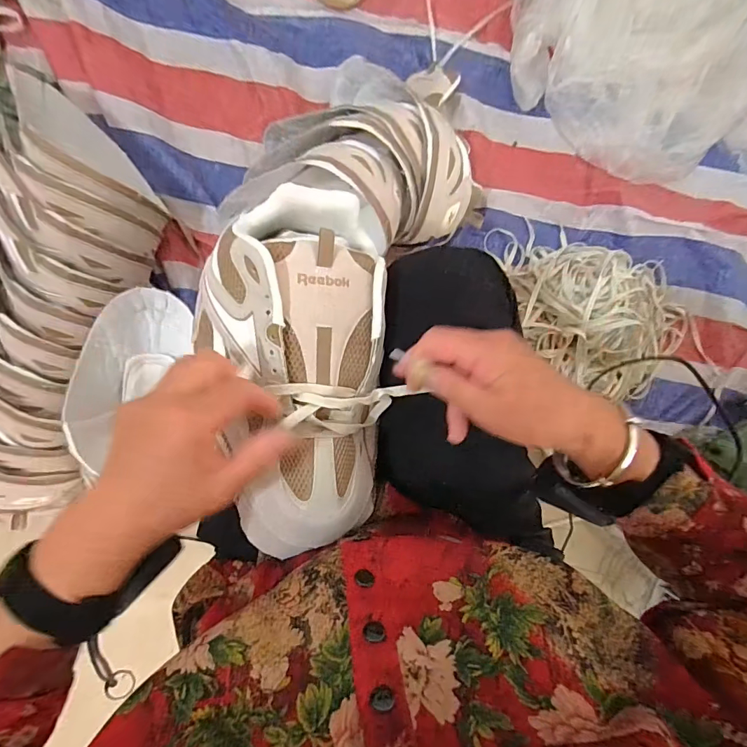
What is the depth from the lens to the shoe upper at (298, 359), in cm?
33.8
